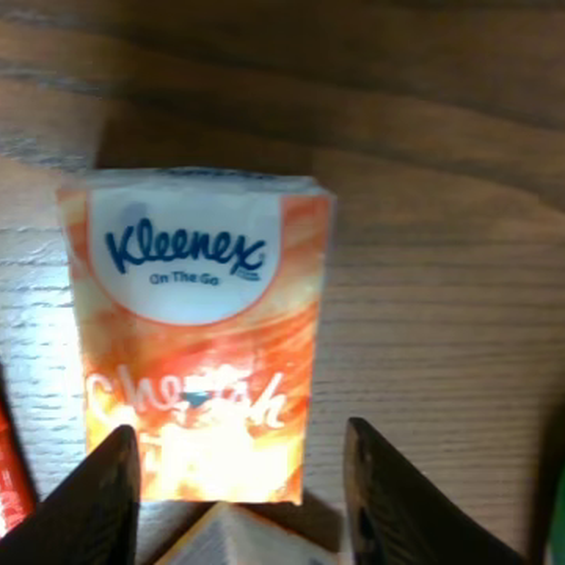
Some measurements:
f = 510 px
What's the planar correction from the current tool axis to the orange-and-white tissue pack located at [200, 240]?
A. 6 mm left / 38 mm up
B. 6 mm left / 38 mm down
A. 6 mm left / 38 mm up
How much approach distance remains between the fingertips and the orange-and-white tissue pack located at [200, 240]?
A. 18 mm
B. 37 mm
A. 18 mm
